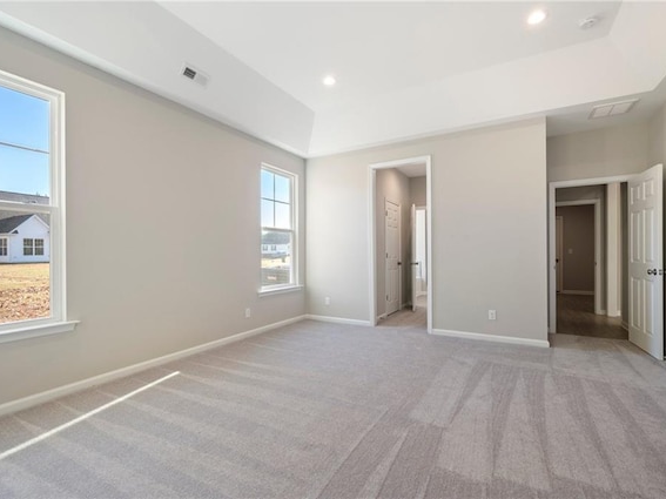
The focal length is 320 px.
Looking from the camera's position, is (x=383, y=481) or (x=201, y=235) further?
(x=201, y=235)

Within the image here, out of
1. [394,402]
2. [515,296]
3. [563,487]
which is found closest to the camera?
[563,487]

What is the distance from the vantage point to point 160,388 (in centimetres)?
268

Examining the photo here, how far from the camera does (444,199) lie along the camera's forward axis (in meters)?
4.36

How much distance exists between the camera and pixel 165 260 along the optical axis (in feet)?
10.7

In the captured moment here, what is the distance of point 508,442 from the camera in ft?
6.27

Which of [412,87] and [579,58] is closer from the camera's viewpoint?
[579,58]

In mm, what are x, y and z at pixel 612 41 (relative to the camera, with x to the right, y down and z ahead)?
(2515, -1871, 2887)

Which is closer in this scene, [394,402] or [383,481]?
[383,481]

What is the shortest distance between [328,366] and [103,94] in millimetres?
3207

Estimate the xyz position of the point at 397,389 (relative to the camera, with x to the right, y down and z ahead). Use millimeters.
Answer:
(539, 1167, 2669)

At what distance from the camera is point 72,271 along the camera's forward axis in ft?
8.41

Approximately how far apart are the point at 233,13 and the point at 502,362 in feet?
13.2

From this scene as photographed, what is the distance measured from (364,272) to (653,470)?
3.58 m

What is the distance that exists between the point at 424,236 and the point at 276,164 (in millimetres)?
4645

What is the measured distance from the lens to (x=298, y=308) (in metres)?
5.24

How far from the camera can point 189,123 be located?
3503 millimetres

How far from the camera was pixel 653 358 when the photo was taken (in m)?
3.36

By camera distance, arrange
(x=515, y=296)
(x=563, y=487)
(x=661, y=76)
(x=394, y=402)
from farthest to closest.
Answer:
(x=515, y=296) > (x=661, y=76) > (x=394, y=402) > (x=563, y=487)

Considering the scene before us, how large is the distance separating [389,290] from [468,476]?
417cm

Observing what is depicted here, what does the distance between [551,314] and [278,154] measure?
4.50 m

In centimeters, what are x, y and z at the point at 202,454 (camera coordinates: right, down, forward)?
(-74, 117, 181)

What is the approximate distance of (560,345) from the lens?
12.6 ft
